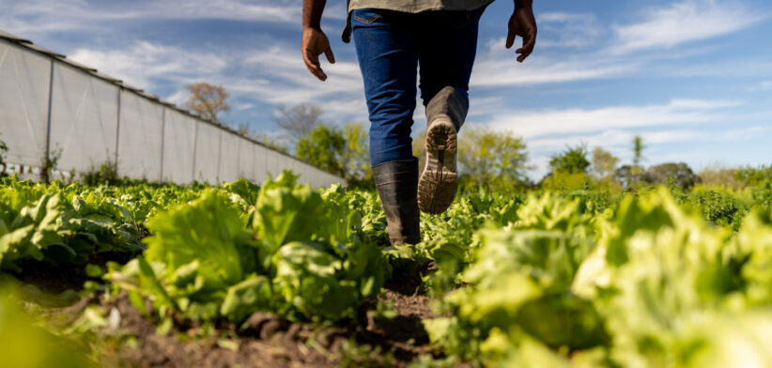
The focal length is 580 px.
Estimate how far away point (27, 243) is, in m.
1.290
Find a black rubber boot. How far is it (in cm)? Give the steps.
Location: (440, 150)
Edges: (433, 213), (450, 86)
Apparent size = sqrt((450 - 433)^2 + (213 - 86)^2) = 128 px
Physical size: about 37.5 cm
Distance from the camera = focal length * physical size / apparent size = 580 * 37.5 / 128 = 169.9 cm
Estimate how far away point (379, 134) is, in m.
1.756
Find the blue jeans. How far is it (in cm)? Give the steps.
Location: (400, 65)
Edges: (370, 162), (438, 10)
Apparent size = sqrt((438 - 370)^2 + (162 - 10)^2) = 167 px
Physical size: about 50.7 cm
Distance from the camera = focal length * physical size / apparent size = 580 * 50.7 / 167 = 176.1 cm
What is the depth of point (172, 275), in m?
1.089
